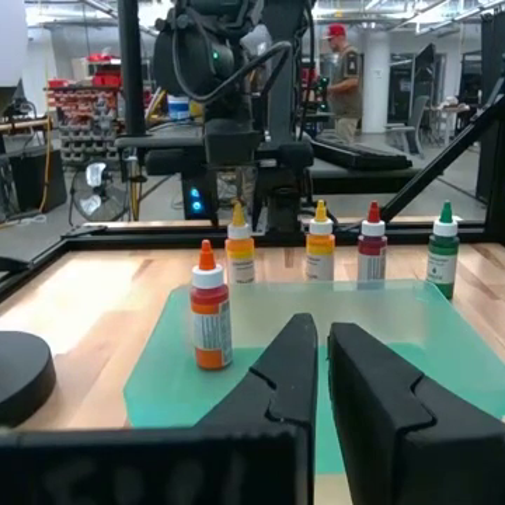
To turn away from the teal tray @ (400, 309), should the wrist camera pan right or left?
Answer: Left.
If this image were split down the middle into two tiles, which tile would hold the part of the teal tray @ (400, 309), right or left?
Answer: Right.
